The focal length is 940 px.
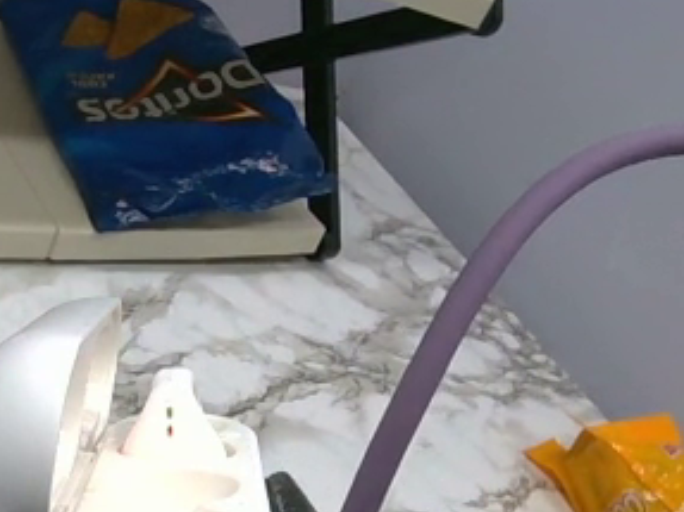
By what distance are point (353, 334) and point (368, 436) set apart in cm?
10.8

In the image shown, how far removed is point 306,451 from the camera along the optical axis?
558 millimetres

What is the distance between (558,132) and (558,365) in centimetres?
21.7

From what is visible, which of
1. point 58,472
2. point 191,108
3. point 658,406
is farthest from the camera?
point 658,406

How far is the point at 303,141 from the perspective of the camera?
651mm

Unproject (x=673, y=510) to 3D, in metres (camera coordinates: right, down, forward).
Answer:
(0.217, 0.168, 0.628)

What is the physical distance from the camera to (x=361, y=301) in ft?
2.43

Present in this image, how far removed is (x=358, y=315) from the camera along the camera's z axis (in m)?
0.72

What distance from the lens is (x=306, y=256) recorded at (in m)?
0.74

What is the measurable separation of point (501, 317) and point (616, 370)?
0.372ft

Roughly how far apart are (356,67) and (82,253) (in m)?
0.56

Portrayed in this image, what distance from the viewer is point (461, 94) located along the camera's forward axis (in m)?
0.98

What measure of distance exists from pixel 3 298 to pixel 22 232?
0.04 meters

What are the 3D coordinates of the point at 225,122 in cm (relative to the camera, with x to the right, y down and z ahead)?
(-8.0, -8.9, 64.2)

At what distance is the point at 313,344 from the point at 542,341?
0.33 metres

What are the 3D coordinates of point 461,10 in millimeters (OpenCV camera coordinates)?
(72, -150, 617)

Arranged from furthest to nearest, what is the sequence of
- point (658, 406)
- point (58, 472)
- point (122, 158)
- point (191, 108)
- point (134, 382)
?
point (658, 406)
point (191, 108)
point (122, 158)
point (134, 382)
point (58, 472)

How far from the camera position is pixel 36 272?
0.55 metres

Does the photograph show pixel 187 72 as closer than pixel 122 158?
No

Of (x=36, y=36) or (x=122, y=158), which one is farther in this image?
(x=36, y=36)

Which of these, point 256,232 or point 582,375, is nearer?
point 256,232

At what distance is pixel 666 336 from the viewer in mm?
839

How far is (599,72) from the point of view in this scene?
88.4 centimetres
